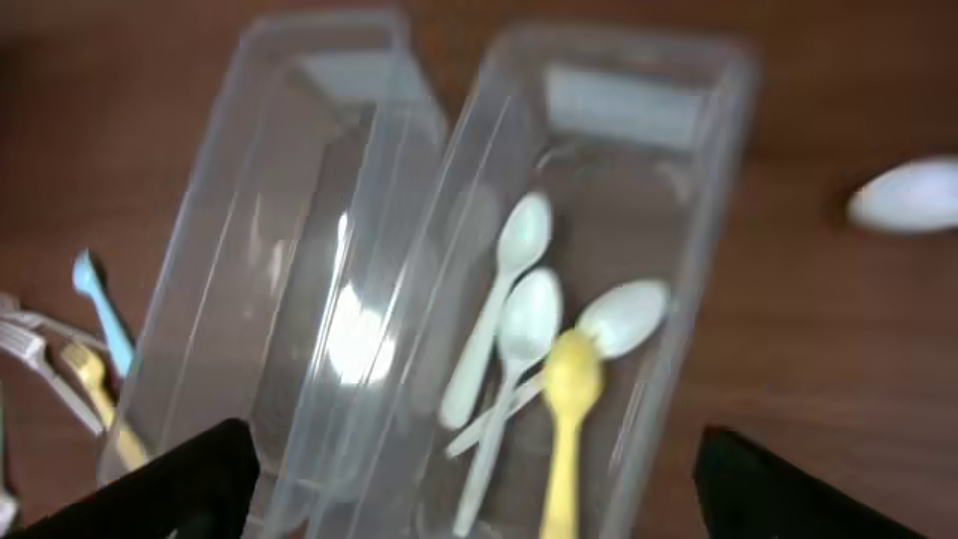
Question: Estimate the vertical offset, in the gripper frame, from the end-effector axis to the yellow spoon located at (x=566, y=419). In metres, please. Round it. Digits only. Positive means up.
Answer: -0.13

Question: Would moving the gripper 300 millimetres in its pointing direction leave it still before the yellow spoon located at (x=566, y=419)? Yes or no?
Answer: no

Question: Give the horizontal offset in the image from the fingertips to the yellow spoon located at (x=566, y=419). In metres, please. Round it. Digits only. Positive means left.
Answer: -0.05

